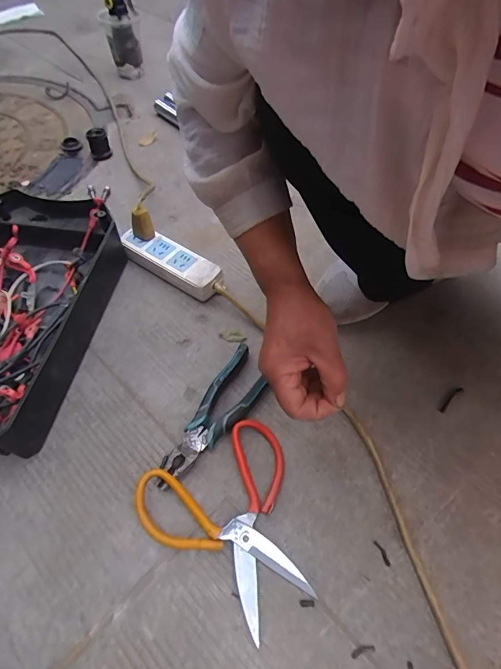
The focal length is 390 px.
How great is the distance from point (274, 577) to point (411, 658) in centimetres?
13.7

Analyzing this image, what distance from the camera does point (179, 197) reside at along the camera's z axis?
71.9cm

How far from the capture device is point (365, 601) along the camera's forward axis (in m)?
0.382

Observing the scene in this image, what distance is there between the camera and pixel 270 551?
0.400 m

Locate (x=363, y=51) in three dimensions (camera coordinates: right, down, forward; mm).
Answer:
(57, -144, 196)

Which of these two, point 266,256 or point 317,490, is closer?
point 266,256

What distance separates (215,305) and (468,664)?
0.476 metres

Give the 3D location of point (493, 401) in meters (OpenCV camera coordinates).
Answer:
(0.311, 0.085, 0.501)

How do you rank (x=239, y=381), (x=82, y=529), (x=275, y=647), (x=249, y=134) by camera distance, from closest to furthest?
(x=249, y=134) < (x=275, y=647) < (x=82, y=529) < (x=239, y=381)

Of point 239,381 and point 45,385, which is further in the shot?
point 239,381

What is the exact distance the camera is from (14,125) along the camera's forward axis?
895 millimetres

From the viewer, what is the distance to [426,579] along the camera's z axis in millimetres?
392

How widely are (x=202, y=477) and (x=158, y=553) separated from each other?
0.275 feet

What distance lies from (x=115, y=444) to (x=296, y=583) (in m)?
0.246

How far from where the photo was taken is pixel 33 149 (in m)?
0.839

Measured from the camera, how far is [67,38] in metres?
1.142

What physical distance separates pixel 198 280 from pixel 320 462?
11.44 inches

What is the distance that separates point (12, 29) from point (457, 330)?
1.766m

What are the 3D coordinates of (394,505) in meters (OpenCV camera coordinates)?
(0.155, 0.184, 0.423)

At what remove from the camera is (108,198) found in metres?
0.705

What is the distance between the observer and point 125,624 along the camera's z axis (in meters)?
0.372

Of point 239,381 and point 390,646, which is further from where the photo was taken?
point 239,381

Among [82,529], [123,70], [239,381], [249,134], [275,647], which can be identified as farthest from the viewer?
[123,70]
